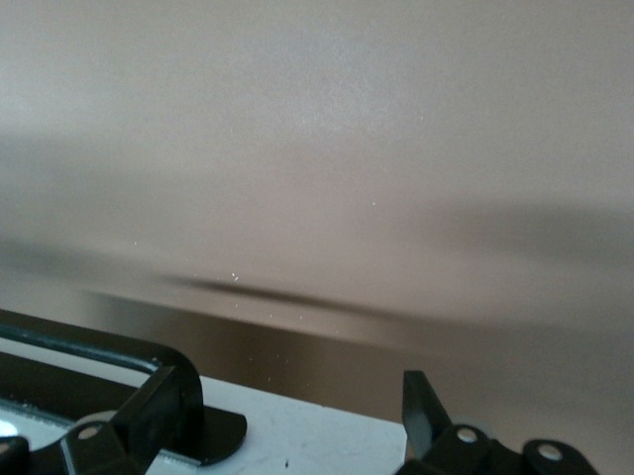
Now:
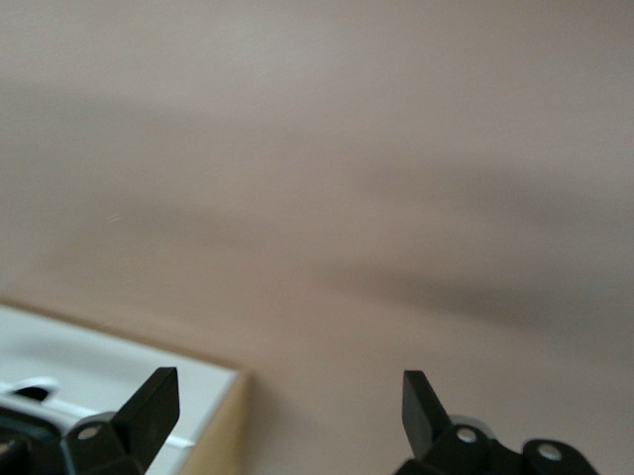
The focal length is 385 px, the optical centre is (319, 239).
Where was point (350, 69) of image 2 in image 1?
[612, 23]
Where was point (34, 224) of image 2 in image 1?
[138, 286]
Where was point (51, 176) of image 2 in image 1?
[160, 226]
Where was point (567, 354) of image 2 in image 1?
out of view
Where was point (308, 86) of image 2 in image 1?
[536, 61]
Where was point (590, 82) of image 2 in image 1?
out of view
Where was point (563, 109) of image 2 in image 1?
out of view
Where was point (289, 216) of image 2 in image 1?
[500, 257]
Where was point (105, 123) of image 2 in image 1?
[231, 151]
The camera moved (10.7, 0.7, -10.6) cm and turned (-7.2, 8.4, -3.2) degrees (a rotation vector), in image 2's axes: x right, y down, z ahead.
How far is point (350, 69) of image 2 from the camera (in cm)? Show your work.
Same point in image 1: (612, 23)
Lens distortion: small
Corrected for the turn = (612, 23) rotated by (7.2, -8.4, 3.2) degrees = (561, -4)
Shift in x = 561 - 350 = 211 px
Pixels from centre = 561 - 319 = 242 px
Depth = (focal length * move right - pixels from centre * move ahead) / shift = (385 * 10.7 - 242 * (-10.6)) / 211 = (4119.5 - (-2565.2)) / 211 = 6684.7 / 211 = 31.7 cm
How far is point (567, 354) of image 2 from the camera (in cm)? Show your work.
Same point in image 1: out of view, so can't triangulate
Estimated depth ≈ 35.3 cm
